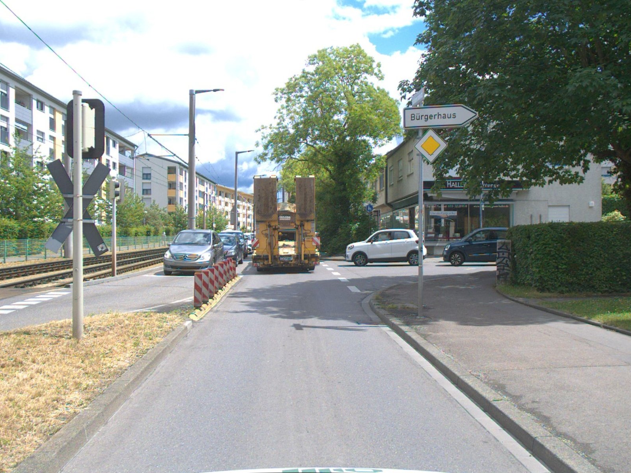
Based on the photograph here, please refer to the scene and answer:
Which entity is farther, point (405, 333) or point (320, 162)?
point (320, 162)

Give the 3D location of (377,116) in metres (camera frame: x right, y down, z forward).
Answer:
(3.63, -6.71, 37.24)

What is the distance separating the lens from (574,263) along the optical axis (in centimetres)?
1366

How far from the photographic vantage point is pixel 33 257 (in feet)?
110

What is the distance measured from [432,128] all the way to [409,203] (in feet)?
93.2

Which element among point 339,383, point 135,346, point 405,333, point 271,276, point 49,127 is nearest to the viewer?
point 339,383

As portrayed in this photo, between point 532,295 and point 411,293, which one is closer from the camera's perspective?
point 532,295

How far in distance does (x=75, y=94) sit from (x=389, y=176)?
3825 cm

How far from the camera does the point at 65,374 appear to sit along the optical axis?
6.18 meters

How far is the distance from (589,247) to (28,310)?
11417mm

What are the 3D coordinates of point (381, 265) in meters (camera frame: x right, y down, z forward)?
(2.94, 1.24, 28.35)

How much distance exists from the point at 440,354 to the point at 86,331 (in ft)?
15.3

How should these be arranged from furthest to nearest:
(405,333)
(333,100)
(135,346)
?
(333,100)
(405,333)
(135,346)

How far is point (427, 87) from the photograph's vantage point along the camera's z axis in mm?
17544

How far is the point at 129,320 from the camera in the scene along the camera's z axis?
967 centimetres

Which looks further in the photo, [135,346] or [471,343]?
[471,343]

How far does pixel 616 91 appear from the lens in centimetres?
1211

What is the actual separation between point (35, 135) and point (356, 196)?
34147 millimetres

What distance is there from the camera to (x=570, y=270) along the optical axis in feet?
44.8

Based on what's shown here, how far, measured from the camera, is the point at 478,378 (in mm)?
6357

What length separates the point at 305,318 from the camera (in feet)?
38.2

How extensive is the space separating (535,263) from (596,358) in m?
6.87

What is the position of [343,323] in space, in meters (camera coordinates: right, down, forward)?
(0.48, 1.41, 10.87)
